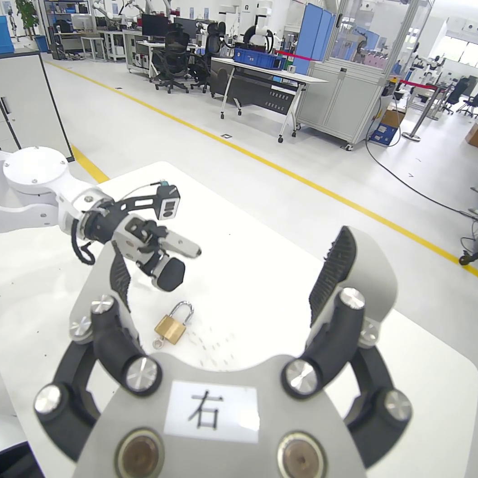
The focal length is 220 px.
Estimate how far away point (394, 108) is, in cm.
301.4
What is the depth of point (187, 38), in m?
4.362
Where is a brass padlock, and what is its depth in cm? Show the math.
Pixel: (168, 329)
Edges: (163, 318), (183, 333)
Span in the image = √((183 − 163)² + (333 − 318)²) = 25 px
True span ≈ 4.4 cm
Depth = focal length × true span ÷ span in the image = 220 × 4.4 ÷ 25 = 38.7 cm
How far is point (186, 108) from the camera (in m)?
3.813
